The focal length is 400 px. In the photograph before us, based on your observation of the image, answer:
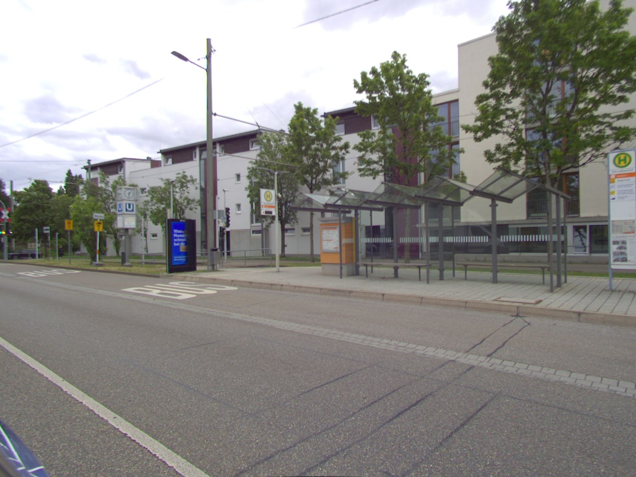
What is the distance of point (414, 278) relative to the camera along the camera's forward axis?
1255cm

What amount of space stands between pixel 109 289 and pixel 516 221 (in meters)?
20.1

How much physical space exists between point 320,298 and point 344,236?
11.8ft

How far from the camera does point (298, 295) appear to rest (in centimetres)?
1091

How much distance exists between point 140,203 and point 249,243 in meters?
17.1

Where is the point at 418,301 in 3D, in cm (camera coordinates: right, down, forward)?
(225, 137, 886)

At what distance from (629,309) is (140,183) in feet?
152

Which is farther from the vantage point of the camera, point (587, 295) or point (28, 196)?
point (28, 196)

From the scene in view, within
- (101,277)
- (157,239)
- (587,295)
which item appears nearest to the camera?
(587,295)

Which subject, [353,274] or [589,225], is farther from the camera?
[589,225]

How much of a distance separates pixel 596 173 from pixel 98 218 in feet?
91.5

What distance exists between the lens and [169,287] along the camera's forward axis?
13.8 metres

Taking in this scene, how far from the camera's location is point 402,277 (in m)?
12.8

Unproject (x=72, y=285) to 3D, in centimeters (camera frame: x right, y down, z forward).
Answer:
(-1001, 186, 1616)

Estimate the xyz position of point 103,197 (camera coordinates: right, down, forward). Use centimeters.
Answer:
(-2421, -448, 4475)

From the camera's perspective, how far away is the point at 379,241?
1292 centimetres

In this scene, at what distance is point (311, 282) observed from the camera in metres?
12.2

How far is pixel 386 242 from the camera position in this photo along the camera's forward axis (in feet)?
41.8

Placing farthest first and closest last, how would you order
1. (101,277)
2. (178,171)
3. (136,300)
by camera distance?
(178,171) > (101,277) > (136,300)

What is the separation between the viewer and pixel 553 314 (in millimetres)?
7143

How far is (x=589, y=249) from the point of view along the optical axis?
20.1 meters

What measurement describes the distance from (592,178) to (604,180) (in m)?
0.52

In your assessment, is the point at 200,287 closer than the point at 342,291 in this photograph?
No
